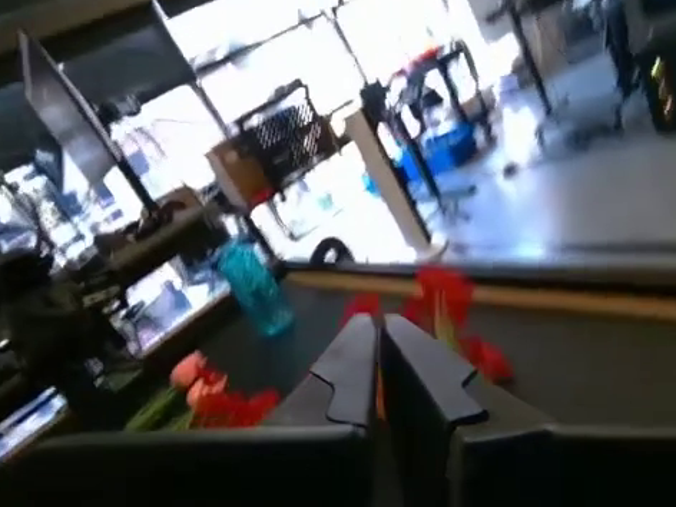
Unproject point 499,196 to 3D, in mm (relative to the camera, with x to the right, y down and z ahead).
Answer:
(1085, -381, 3113)

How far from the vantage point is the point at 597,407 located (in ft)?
0.913

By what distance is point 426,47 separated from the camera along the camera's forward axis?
394.6 cm

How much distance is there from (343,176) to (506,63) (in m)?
1.557

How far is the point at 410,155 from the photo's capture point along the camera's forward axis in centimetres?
346.8

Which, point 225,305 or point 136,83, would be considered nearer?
point 225,305

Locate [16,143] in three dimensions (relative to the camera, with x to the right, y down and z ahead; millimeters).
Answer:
(-2112, -719, 3038)

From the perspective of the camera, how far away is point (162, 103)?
342.4cm

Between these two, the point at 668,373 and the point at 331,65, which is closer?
the point at 668,373

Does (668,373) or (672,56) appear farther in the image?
(672,56)

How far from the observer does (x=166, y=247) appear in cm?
108.0

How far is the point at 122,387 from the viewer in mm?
685

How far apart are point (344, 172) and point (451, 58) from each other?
4.158 feet

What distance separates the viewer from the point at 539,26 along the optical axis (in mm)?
3387

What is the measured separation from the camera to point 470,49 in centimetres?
373.5

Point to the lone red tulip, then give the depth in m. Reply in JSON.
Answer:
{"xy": [446, 295], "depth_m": 0.360}

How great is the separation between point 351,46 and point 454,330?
4.344 meters

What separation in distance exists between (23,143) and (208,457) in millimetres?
3741
